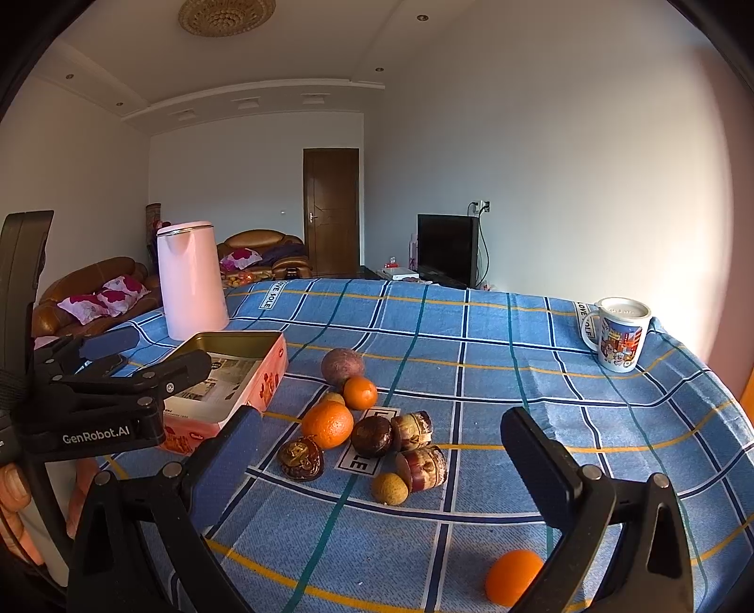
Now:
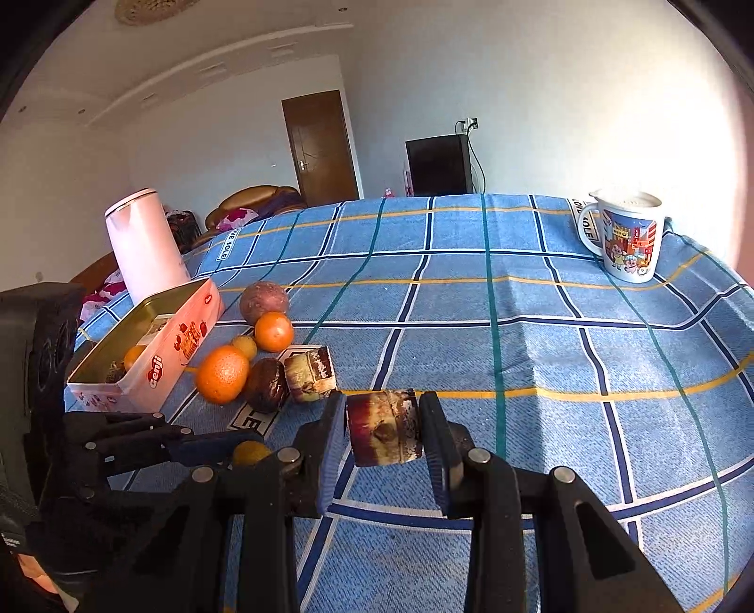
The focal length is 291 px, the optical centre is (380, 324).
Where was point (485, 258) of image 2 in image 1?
[510, 349]
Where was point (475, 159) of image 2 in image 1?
[483, 241]
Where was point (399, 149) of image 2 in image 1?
[409, 220]
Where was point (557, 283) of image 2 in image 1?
[564, 373]
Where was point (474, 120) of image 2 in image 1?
[486, 204]
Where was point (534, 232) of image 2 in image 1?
[547, 330]
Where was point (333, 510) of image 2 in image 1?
[448, 519]
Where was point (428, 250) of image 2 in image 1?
[464, 338]
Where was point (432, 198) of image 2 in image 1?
[467, 292]
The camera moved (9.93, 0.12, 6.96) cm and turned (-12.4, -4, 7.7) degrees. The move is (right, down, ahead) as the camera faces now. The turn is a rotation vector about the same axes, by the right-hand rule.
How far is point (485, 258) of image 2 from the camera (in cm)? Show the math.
Same point in image 1: (510, 349)
Lens distortion: too large to triangulate
Estimated depth: about 33.1 cm
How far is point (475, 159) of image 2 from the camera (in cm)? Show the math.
Same point in image 1: (483, 241)
Lens distortion: too large to triangulate
Estimated depth: about 145.2 cm
